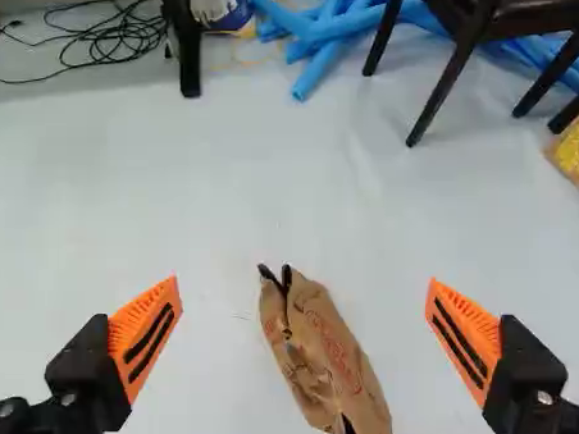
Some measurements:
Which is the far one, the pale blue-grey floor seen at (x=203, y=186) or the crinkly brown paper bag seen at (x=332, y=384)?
The farther one is the pale blue-grey floor.

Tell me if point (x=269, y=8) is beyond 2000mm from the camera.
no

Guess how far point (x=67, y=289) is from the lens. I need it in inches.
Point (x=67, y=289) sits about 33.8in away.

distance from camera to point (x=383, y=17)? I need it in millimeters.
Looks like 972mm.

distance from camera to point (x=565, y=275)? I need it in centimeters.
Estimated at 83.1cm.

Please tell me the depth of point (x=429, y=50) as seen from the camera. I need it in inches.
Maybe 48.0in.

